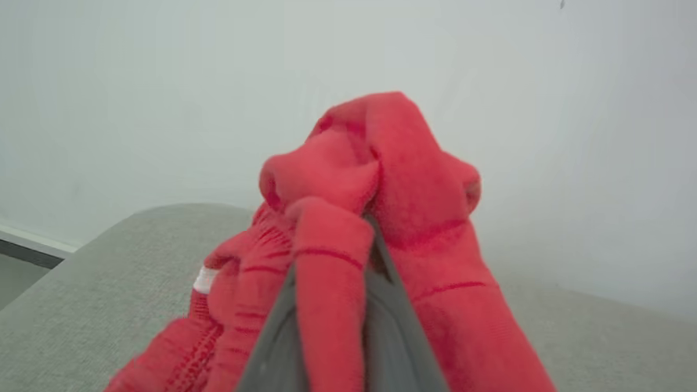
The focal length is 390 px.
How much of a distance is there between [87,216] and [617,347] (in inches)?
25.89

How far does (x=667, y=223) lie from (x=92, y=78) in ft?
2.323

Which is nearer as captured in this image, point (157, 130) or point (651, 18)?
point (651, 18)

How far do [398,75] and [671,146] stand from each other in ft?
0.981

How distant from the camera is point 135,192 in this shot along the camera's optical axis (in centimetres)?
52.5

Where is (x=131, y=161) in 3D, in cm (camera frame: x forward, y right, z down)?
(50.4, -29.1, -4.6)

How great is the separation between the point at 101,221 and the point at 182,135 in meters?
0.209

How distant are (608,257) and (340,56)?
15.69 inches

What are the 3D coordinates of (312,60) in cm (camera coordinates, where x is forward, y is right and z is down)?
(41.9, -3.9, -14.9)

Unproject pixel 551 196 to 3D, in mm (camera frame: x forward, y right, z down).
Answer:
(450, 233, 0)

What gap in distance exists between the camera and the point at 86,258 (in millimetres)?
293

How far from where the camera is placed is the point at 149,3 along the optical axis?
0.415 meters

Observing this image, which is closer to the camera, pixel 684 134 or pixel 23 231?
pixel 684 134

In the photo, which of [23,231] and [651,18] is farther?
[23,231]

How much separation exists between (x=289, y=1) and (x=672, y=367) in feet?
1.543

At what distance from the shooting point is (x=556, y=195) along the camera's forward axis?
1.473 ft

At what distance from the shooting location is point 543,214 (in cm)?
46.1

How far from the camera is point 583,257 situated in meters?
0.478

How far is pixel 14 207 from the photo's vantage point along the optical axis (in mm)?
570

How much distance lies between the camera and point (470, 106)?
0.419 m

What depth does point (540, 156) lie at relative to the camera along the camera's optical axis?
0.432 metres
